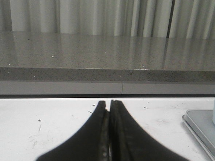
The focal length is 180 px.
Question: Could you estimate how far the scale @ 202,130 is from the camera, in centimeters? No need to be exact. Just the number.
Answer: 37

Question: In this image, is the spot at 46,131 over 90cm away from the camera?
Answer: no

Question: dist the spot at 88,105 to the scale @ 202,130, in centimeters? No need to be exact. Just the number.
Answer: 29

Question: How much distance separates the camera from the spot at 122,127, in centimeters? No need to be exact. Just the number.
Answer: 8

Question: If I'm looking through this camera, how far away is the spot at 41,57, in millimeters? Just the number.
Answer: 598

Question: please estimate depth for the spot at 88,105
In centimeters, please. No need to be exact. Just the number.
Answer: 51

